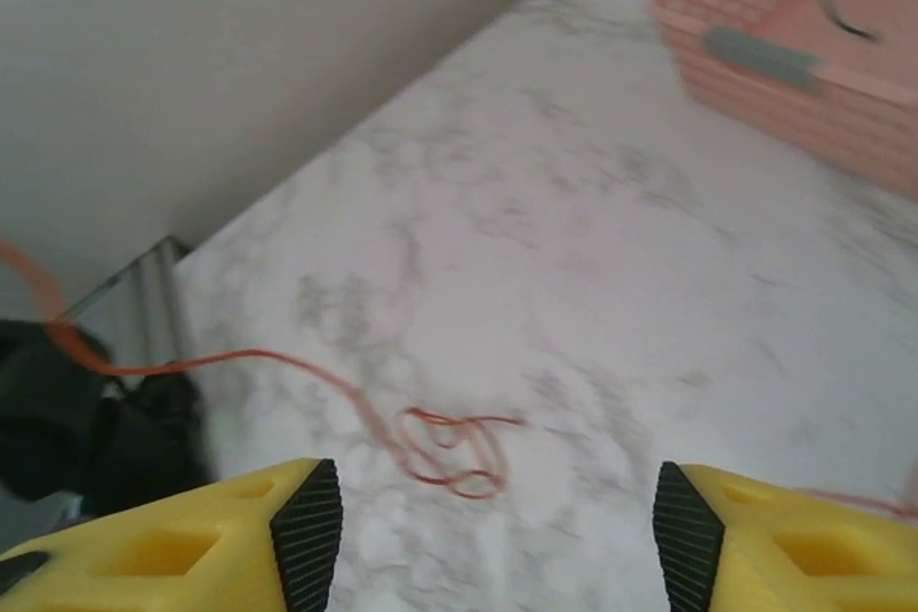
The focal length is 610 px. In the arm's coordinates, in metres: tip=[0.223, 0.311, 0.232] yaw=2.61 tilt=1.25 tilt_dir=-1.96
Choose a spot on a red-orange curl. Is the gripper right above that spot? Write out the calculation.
Red-orange curl: at (452, 450)
Where the gripper would land: below the picture
Error right in the picture ≈ -0.121 m
Error up in the picture ≈ 0.126 m
Picture right, in the arm's axes = (cos(yaw), sin(yaw)) = (cos(2.61), sin(2.61)) = (-0.862, 0.507)
Picture up, in the arm's axes = (-sin(yaw), cos(yaw)) = (-0.507, -0.862)
Move = error right × picture right + error up × picture up = -0.121 × (-0.862, 0.507) + 0.126 × (-0.507, -0.862) = (0.040, -0.170) m
Goal = tip + move = (0.223, 0.311) + (0.040, -0.170) = (0.263, 0.141) m
Distance to move = √(0.040² + (-0.170)²) = 0.175 m
Lined up (within 0.02 m)? 0.175 ≥ 0.02, so no
